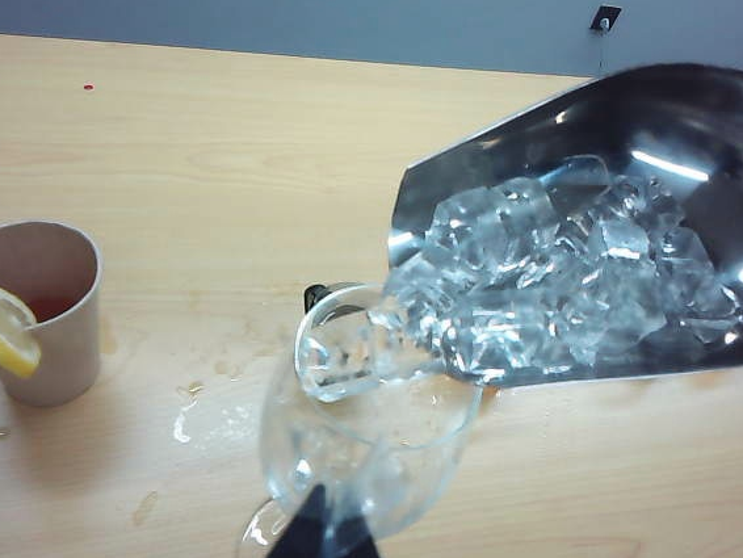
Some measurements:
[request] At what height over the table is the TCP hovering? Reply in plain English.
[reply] I'd estimate 26.7 cm.
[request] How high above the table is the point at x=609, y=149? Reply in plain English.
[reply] Its height is 25.4 cm.
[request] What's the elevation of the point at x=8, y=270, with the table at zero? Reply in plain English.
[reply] Its height is 6.6 cm.
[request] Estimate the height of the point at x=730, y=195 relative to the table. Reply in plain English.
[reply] Its height is 25.3 cm.
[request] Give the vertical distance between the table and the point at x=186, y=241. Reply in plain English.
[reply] It's 0.0 cm up.
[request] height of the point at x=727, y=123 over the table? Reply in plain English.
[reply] It's 26.9 cm up.
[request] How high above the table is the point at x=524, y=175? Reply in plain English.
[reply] Its height is 24.4 cm.
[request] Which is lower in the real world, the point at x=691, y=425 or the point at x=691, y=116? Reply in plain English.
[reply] It's the point at x=691, y=425.
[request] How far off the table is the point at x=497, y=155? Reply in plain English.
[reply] Its height is 24.7 cm.
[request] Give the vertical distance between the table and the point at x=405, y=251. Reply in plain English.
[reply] Its height is 22.3 cm.
